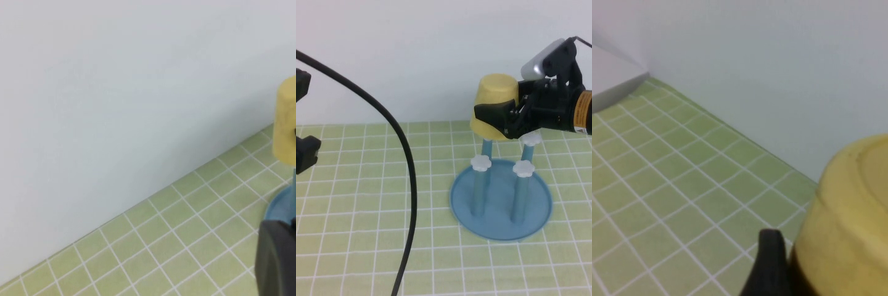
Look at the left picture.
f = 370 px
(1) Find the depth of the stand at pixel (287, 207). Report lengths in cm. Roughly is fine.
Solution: 58 cm
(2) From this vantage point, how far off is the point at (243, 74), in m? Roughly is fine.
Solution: 0.59 m
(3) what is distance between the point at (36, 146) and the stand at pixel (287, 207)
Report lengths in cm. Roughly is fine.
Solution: 38 cm
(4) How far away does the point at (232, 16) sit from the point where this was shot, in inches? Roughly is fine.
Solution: 20 in
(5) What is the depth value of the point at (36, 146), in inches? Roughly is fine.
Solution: 18 in
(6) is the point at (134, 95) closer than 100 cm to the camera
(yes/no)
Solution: yes
